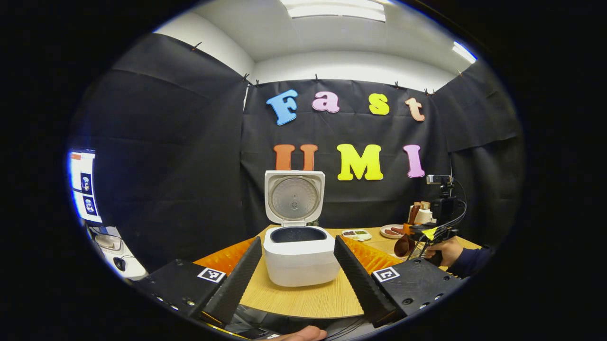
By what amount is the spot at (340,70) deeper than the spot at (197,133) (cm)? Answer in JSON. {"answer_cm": 53.8}
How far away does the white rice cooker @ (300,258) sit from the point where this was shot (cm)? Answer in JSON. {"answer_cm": 31.3}
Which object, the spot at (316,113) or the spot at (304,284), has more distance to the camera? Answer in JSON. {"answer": "spot at (316,113)"}
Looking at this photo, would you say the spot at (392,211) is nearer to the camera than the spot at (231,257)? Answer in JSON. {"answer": false}
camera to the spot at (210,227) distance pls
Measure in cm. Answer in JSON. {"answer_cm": 78.5}
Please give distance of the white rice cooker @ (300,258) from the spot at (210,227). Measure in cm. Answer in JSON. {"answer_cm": 77.9}
